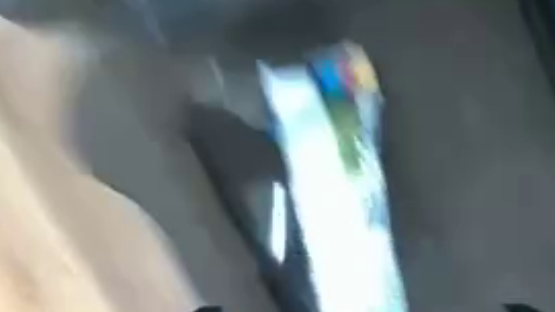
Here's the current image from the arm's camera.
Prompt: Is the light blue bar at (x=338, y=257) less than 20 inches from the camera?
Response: yep

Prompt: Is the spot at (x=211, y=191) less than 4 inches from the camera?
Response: nope

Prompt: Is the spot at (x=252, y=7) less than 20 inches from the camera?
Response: yep

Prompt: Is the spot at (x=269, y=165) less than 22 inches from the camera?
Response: yep

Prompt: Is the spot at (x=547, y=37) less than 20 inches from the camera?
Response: yep

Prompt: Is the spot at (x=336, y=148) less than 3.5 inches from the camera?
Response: nope

